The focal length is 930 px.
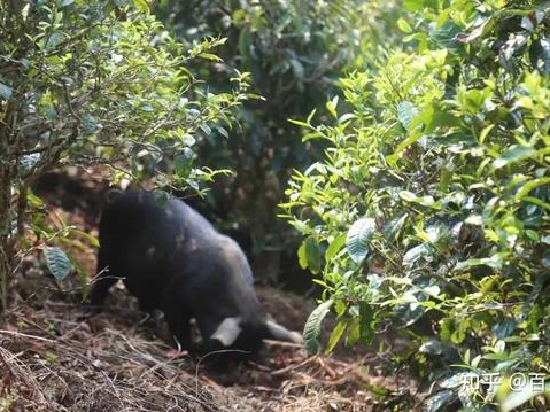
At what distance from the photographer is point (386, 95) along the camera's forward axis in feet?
13.0

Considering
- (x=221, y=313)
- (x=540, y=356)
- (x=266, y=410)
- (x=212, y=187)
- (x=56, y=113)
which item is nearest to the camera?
(x=540, y=356)

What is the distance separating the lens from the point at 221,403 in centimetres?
477

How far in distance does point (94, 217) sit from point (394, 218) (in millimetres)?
4571

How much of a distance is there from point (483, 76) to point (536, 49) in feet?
1.22

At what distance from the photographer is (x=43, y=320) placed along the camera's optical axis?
202 inches

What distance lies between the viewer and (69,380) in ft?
13.7

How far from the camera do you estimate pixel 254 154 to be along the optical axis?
6.94 meters

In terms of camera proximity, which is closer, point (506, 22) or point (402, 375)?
point (506, 22)

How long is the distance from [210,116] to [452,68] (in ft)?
3.53

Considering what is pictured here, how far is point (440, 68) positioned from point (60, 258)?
173 cm

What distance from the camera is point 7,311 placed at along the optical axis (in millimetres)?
4259

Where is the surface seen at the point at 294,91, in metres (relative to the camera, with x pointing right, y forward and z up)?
(0.15, 7.01, 0.87)

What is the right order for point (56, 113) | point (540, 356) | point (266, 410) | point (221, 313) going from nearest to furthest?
point (540, 356)
point (56, 113)
point (266, 410)
point (221, 313)

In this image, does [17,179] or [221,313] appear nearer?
[17,179]

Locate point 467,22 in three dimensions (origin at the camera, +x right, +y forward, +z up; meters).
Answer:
(0.70, 3.40, 0.67)

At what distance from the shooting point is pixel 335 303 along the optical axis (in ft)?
12.6

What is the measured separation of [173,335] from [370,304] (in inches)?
99.0

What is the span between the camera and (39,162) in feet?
12.9

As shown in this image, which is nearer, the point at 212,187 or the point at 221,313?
the point at 221,313

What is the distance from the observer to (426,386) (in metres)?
4.35

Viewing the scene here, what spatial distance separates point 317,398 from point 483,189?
85.1 inches

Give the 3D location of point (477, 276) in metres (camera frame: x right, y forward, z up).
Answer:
(0.80, 3.69, -0.28)
